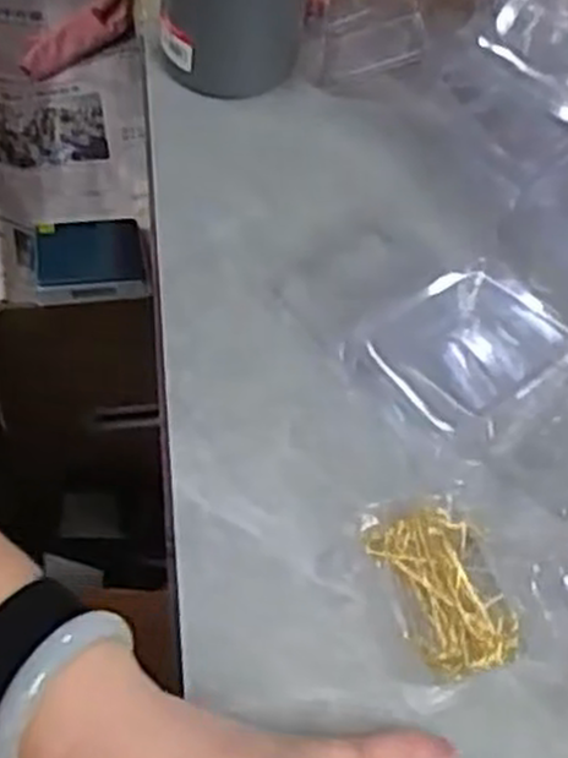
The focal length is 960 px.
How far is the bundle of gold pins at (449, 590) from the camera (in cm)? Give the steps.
Edge pixels: (403, 506), (484, 672)
Real size ≈ 7.5 cm
Size in the image = √((484 − 403)² + (672 − 506)²) = 185 px
Distance from the camera = focal length × real size / size in the image = 960 × 7.5 / 185 = 38.9 cm
